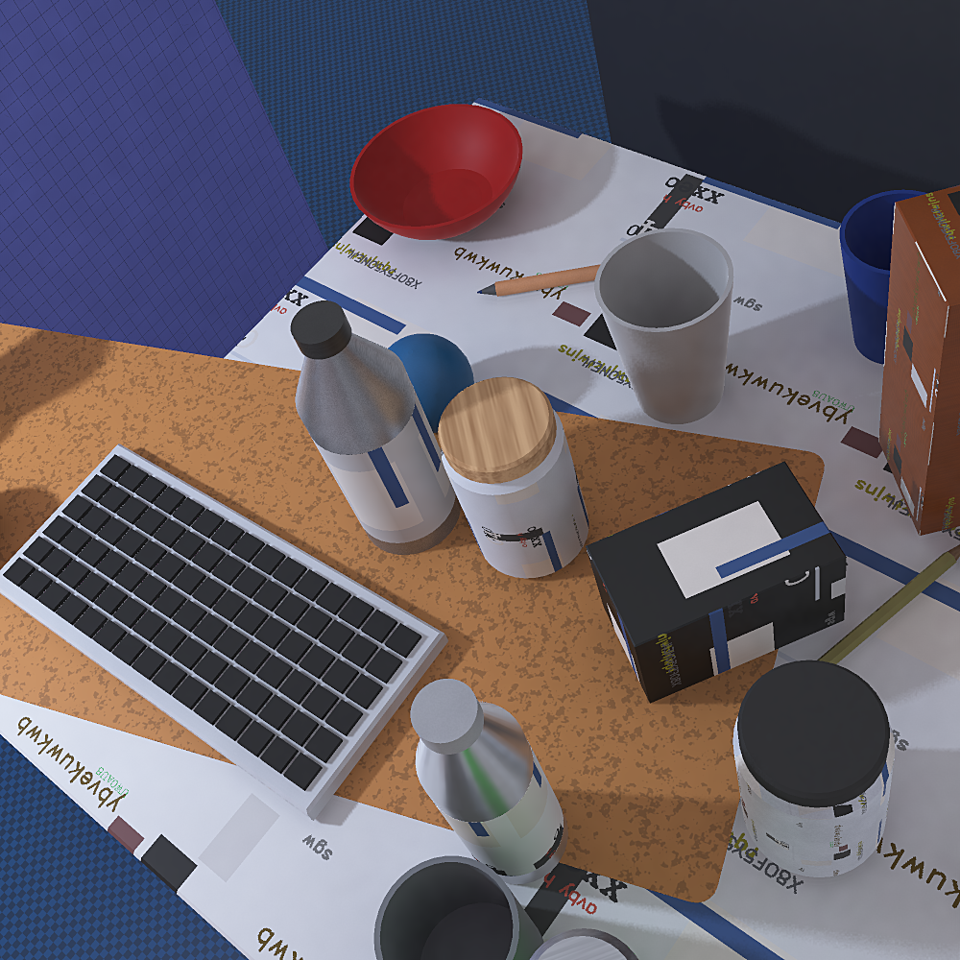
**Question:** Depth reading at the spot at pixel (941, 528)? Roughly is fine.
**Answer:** 71cm

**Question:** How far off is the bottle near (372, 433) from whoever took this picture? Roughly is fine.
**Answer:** 69cm

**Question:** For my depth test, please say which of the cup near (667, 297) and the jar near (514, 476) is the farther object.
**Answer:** The cup

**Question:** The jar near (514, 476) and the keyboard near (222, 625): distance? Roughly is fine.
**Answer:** 22cm

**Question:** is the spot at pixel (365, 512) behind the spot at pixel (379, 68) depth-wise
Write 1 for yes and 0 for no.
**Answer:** 0

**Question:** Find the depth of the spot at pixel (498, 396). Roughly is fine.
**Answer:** 69cm

